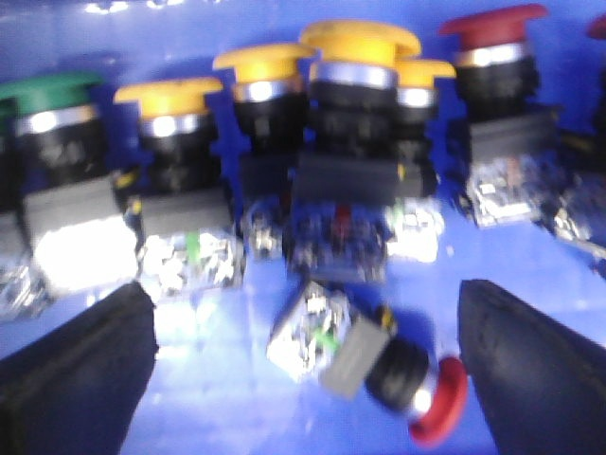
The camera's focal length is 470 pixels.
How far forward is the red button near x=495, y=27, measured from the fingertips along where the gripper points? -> 7.7 cm.
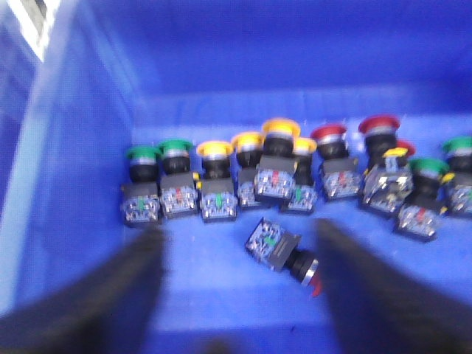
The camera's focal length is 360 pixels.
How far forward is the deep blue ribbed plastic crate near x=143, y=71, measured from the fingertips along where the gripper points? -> 27.6 cm.
